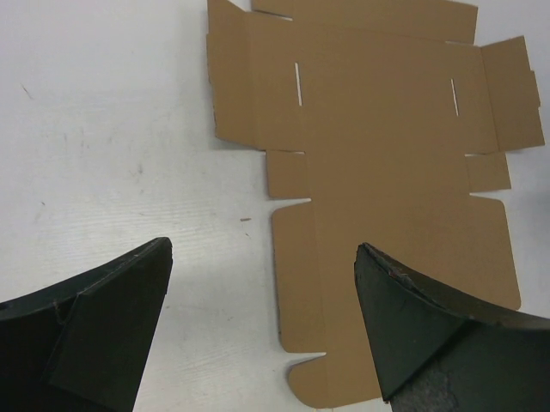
Determine whether the plain brown cardboard paper box at 396,98 is within 0.26 metres of the end-effector fingertips.
No
Distance from the end of the fingers to the narrow slit at 296,68, please.
Estimated at 0.350 metres.
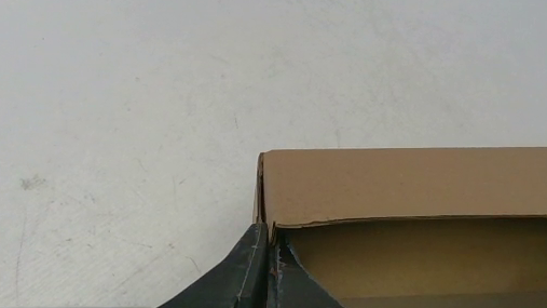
Determine whether the plain brown cardboard paper box at 513,238 is within 0.05 metres of the end-effector fingertips.
No
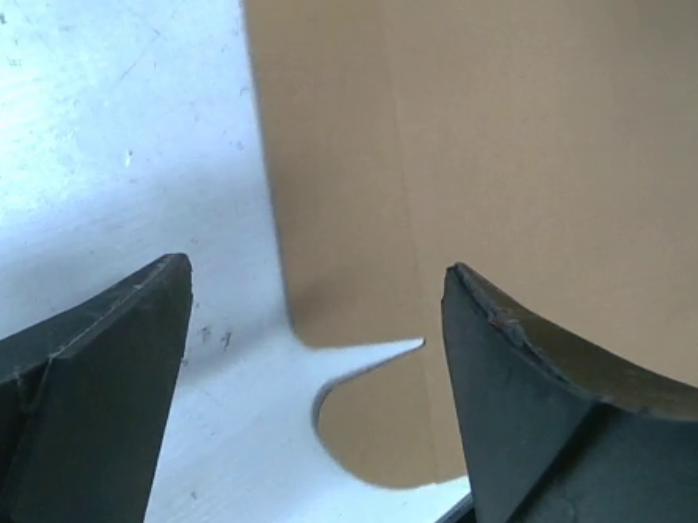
Determine whether the plain brown cardboard paper box at 544,56 is within 0.3 metres of the end-effector fingertips.
Yes
